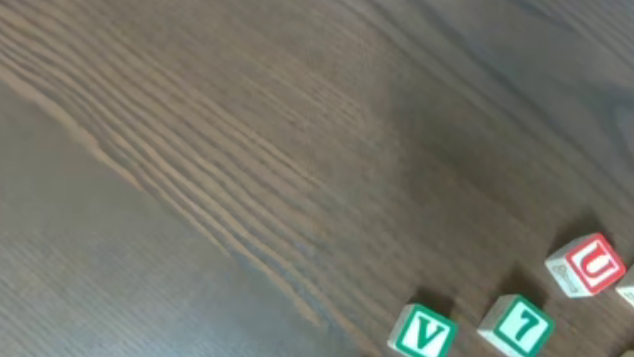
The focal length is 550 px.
<question>what is distance of pixel <48, 278> to the camera</question>
<answer>about 361 mm</answer>
<question>How far off is pixel <54, 17> from whoever took this picture?</question>
<answer>about 408 mm</answer>
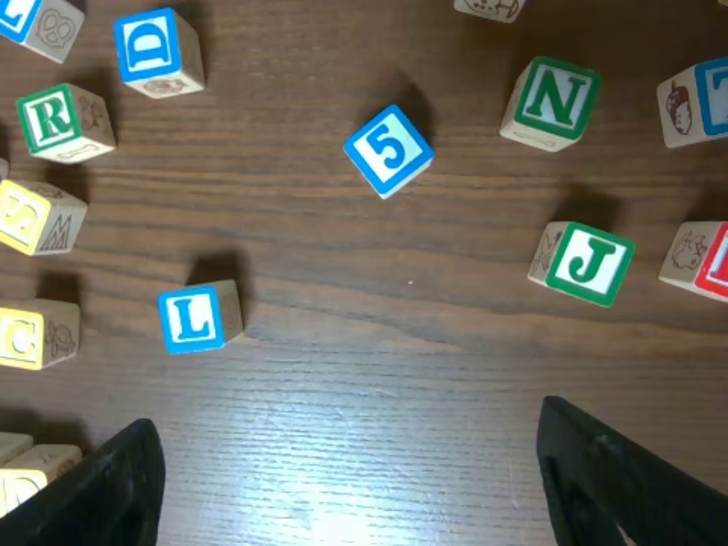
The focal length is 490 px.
<question>what is distance of pixel <47, 392> to the camera</question>
<answer>about 275 mm</answer>
<question>How far off is pixel <46, 147> from whoever took this picture?</question>
<answer>about 231 mm</answer>
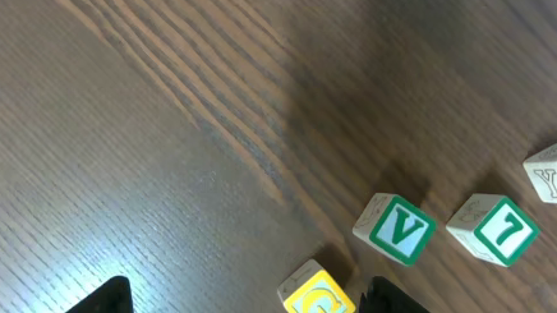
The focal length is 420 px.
<question>what is distance of pixel <313, 300> to the camera</question>
<answer>about 229 mm</answer>
<question>How far off is pixel <127, 3> from whoever took this picture?</question>
<answer>about 254 mm</answer>
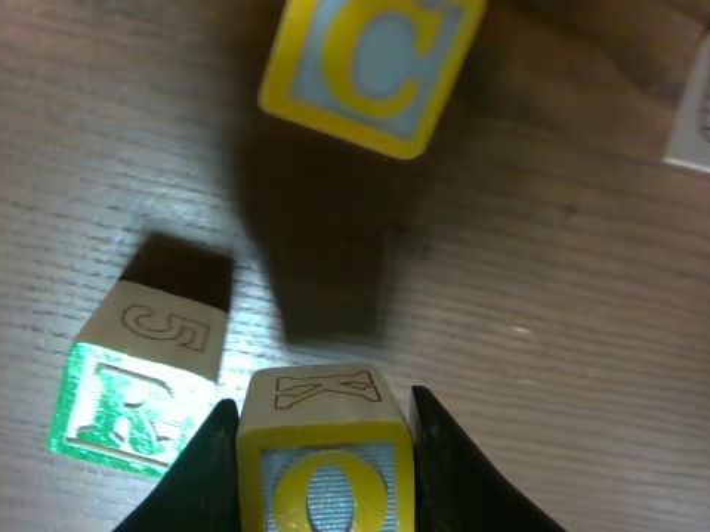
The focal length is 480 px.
<question>what is distance of pixel <582, 294> to the camera</question>
<answer>about 137 mm</answer>
<question>How far off is pixel <203, 488> from whoever took this picture?</question>
<answer>about 63 mm</answer>
